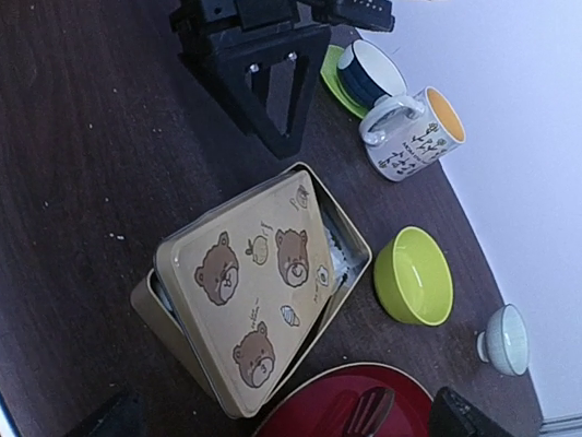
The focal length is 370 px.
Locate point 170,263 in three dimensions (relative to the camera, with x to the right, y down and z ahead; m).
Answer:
(-0.059, 0.022, 0.175)

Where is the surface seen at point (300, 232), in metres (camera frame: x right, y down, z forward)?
(0.008, 0.011, 0.301)

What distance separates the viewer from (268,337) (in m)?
0.230

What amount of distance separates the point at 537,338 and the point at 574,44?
0.554 metres

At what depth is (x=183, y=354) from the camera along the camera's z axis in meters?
0.233

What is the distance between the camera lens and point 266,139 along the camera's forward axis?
0.203 metres

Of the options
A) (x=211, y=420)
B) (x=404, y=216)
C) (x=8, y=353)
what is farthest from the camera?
(x=404, y=216)

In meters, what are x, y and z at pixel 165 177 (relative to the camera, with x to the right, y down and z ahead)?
(-0.106, -0.035, 0.301)

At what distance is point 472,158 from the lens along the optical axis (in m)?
0.635

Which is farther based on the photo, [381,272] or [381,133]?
[381,133]

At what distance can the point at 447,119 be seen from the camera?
18.49 inches

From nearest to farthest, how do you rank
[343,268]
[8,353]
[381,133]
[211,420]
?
1. [8,353]
2. [211,420]
3. [343,268]
4. [381,133]

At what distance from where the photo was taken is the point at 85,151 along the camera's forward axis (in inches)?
10.36

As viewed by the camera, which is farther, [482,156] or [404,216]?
[482,156]

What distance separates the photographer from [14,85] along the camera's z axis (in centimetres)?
23.8

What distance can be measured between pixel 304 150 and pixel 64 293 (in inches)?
11.70

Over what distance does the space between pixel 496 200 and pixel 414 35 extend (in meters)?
0.355

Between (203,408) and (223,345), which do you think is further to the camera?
(203,408)

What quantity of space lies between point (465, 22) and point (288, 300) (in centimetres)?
61.4

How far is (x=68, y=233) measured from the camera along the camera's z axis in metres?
0.233

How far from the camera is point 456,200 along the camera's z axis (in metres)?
0.637

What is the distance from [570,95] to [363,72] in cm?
37.9

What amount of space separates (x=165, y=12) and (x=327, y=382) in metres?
0.439
